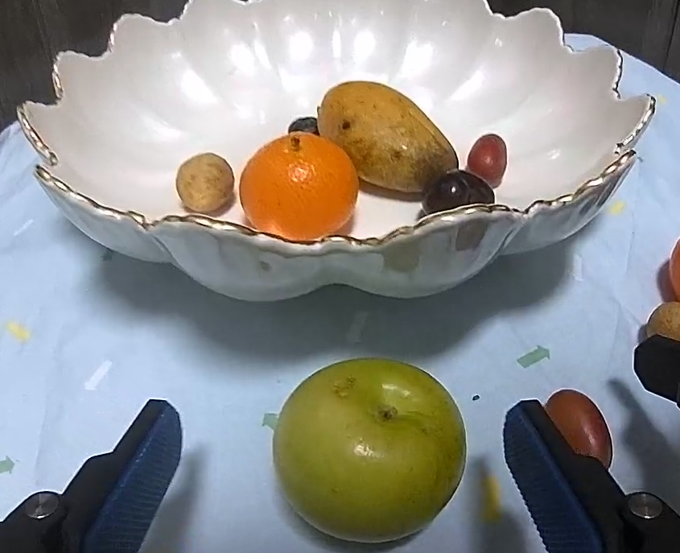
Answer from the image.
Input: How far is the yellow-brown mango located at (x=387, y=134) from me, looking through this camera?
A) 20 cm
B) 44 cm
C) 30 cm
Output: A)
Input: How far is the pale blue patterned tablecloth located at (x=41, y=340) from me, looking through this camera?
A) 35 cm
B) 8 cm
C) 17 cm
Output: C)
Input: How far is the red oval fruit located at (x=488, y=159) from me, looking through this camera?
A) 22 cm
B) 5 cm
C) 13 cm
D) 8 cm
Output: A)
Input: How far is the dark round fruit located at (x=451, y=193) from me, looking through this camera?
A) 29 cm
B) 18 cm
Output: B)
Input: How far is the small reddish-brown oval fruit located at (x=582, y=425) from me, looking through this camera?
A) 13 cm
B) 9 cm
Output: A)
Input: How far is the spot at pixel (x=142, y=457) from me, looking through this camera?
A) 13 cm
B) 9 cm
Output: B)
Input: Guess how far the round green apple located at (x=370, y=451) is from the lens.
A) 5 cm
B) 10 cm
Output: B)
